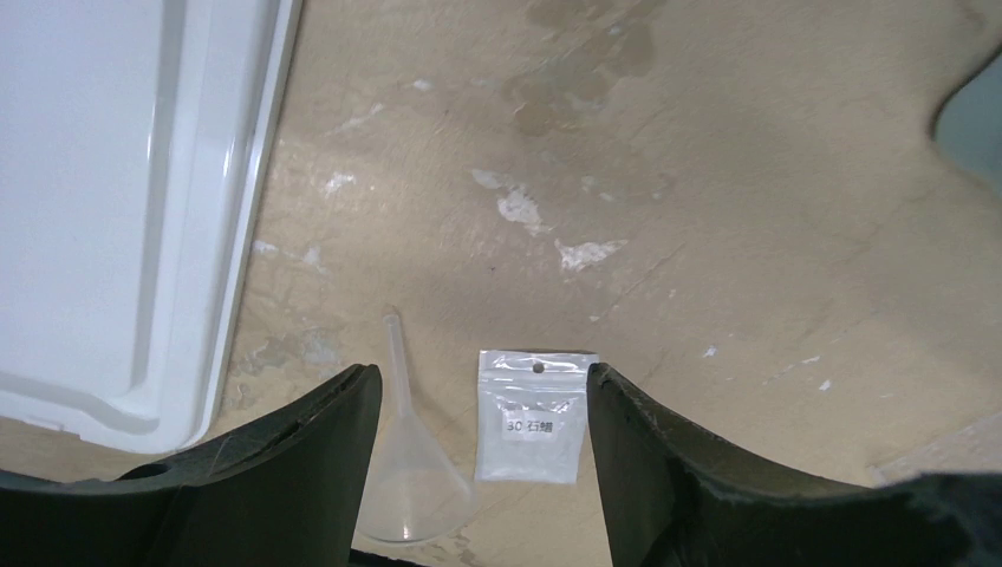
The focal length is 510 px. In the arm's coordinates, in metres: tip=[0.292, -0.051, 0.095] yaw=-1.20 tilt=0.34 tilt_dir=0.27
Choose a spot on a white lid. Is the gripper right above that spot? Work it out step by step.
White lid: at (141, 82)
Going straight down, the gripper lands at: (483, 253)
Error right in the picture ≈ -0.116 m
Error up in the picture ≈ 0.073 m
Picture right, in the arm's axes = (cos(yaw), sin(yaw)) = (cos(-1.20), sin(-1.20)) = (0.362, -0.932)
Picture up, in the arm's axes = (-sin(yaw), cos(yaw)) = (0.932, 0.362)
Move = error right × picture right + error up × picture up = -0.116 × (0.362, -0.932) + 0.073 × (0.932, 0.362) = (0.026, 0.135) m
New position = tip + move = (0.292, -0.051) + (0.026, 0.135) = (0.318, 0.084) m
Length of the move = √(0.026² + 0.135²) = 0.137 m
Lined up (within 0.02 m)? 0.137 ≥ 0.02, so no
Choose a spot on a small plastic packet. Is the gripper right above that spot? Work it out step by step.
Small plastic packet: at (531, 383)
Going straight down, the gripper lands at: (483, 253)
Error right in the picture ≈ 0.022 m
Error up in the picture ≈ -0.070 m
Picture right, in the arm's axes = (cos(yaw), sin(yaw)) = (cos(-1.20), sin(-1.20)) = (0.362, -0.932)
Picture up, in the arm's axes = (-sin(yaw), cos(yaw)) = (0.932, 0.362)
Move = error right × picture right + error up × picture up = 0.022 × (0.362, -0.932) + (-0.070) × (0.932, 0.362) = (-0.057, -0.046) m
New position = tip + move = (0.292, -0.051) + (-0.057, -0.046) = (0.235, -0.097) m
Length of the move = √((-0.057)² + (-0.046)²) = 0.073 m
Lined up (within 0.02 m)? 0.073 ≥ 0.02, so no
